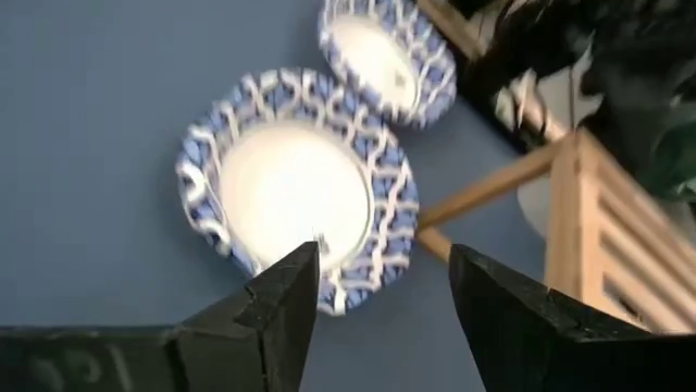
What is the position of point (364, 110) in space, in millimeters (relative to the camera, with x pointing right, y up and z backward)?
(14, 86, -347)

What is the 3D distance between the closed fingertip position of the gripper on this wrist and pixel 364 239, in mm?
201

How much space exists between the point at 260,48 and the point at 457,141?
0.27 m

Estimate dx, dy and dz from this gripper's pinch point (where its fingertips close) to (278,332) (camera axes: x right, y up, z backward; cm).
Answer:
(-2.5, -0.9, 3.7)

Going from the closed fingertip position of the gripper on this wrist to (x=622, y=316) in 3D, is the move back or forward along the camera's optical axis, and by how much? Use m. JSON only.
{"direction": "forward", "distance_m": 0.063}

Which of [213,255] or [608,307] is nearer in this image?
[608,307]

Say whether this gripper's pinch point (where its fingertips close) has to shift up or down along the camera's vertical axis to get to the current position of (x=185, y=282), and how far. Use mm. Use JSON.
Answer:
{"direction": "down", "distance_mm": 36}

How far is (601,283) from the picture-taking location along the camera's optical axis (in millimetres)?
173

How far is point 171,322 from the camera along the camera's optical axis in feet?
0.71

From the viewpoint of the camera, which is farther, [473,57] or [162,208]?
[473,57]

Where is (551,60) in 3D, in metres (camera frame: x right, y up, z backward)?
(0.242, 0.166, -0.420)

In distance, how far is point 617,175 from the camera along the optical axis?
0.24 metres

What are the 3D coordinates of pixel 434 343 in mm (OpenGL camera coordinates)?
(77, -132, -322)

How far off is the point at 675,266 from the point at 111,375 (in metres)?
0.31

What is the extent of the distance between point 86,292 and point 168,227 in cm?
5.8

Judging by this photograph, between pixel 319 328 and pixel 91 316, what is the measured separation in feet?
0.47

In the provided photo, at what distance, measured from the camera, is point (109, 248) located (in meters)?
0.21

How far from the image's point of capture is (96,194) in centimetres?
22.4

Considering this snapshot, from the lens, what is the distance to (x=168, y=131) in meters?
0.27

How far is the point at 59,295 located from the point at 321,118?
235 millimetres

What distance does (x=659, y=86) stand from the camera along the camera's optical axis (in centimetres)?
23.8

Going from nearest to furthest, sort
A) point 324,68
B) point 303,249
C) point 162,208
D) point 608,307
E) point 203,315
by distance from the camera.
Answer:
point 203,315 → point 303,249 → point 608,307 → point 162,208 → point 324,68

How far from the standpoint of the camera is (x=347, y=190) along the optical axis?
0.33 metres

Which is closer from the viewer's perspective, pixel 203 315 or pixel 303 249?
pixel 203 315

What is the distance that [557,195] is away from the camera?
212 mm

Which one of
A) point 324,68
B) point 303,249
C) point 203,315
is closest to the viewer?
point 203,315

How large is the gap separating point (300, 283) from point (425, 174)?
13.44 inches
